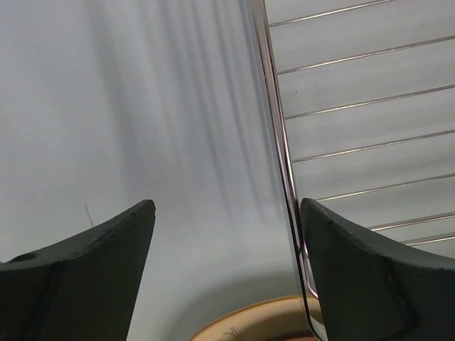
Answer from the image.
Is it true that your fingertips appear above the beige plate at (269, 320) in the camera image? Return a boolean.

true

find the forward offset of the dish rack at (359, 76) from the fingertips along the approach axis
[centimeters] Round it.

10 centimetres

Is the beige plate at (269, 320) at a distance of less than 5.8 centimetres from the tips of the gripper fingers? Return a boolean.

false

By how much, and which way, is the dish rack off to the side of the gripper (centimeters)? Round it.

right: 10 centimetres

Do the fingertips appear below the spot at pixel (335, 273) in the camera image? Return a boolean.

false

